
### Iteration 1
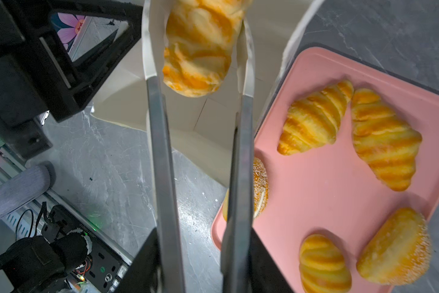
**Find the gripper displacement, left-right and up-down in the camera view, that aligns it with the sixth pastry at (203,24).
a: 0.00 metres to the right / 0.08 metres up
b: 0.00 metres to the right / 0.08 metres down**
a: 0.00 metres to the right / 0.08 metres up

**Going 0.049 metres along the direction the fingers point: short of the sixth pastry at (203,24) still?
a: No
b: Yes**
b: Yes


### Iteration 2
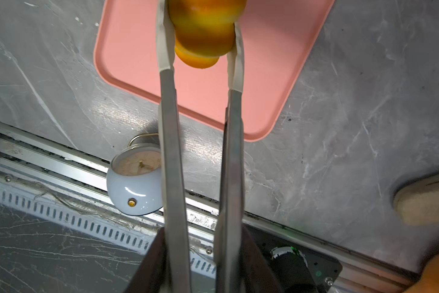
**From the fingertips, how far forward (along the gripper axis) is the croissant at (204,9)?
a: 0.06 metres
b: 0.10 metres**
a: 0.06 metres


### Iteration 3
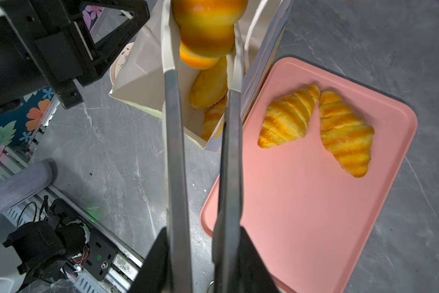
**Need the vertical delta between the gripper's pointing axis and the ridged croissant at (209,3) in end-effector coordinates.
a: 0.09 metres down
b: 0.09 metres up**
b: 0.09 metres up

